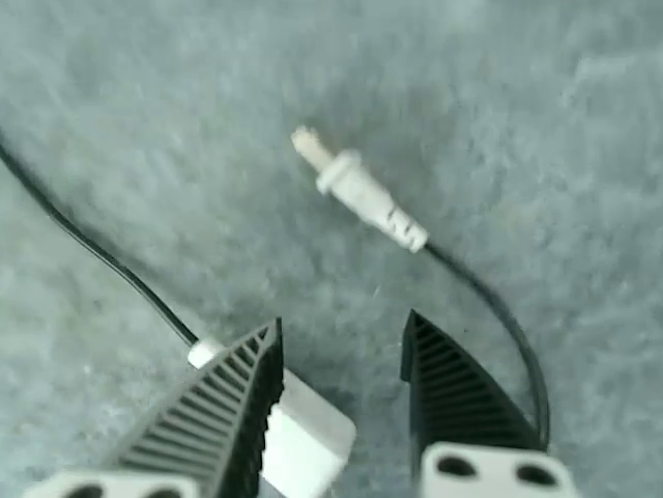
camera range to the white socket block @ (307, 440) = 131 mm.
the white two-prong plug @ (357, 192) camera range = 143 mm.
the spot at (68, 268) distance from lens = 171 mm.
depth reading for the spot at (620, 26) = 159 mm.
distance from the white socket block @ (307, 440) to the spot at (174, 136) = 116 mm.
